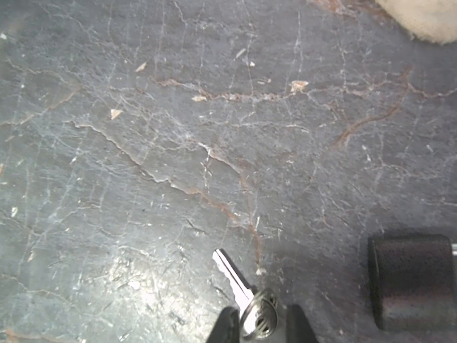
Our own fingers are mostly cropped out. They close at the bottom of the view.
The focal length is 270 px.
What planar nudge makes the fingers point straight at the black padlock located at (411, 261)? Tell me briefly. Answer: Roughly 56 mm right and 14 mm up.
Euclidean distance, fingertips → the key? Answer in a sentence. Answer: The gap is 18 mm.
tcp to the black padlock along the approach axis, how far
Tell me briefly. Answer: 14 mm more.
